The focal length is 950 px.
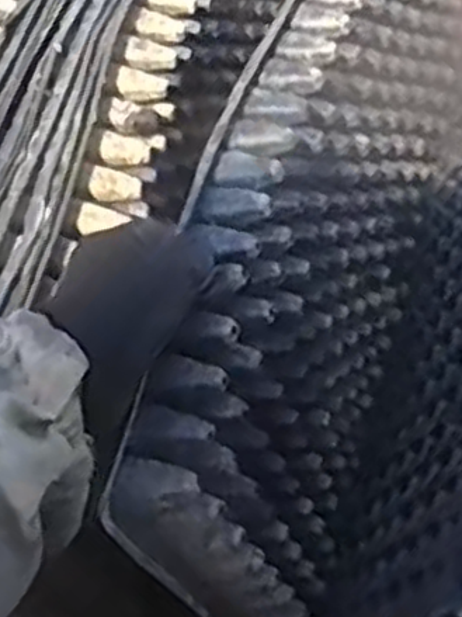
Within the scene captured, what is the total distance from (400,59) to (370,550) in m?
0.34

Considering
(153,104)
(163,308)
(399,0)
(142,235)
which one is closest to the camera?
(163,308)

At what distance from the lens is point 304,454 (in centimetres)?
53.2

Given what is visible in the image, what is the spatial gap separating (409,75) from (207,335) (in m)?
0.33

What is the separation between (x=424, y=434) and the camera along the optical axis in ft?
1.81

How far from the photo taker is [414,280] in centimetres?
70.1

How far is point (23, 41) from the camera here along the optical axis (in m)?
0.56

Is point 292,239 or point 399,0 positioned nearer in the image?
point 292,239

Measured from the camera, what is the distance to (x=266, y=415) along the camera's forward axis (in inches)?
19.22

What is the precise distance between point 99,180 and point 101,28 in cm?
10.8

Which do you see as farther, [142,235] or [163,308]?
[142,235]

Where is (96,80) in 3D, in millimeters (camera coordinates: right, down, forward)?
(-79, -134, 553)

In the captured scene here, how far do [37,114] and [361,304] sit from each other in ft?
0.80

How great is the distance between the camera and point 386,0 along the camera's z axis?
0.62 metres

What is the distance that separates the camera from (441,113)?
71.8 centimetres

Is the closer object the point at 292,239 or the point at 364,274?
the point at 292,239

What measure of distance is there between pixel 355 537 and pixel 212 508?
17.4 cm

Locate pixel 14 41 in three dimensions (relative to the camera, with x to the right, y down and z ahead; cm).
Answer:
(-13.0, -16.0, 56.4)

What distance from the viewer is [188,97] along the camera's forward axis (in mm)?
625

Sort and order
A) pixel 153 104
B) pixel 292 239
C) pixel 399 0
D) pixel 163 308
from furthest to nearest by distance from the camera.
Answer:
1. pixel 399 0
2. pixel 153 104
3. pixel 292 239
4. pixel 163 308

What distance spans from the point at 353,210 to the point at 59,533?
30.2cm

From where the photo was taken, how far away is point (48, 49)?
56.3 cm

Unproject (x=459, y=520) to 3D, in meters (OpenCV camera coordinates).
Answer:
(0.101, 0.093, 0.421)
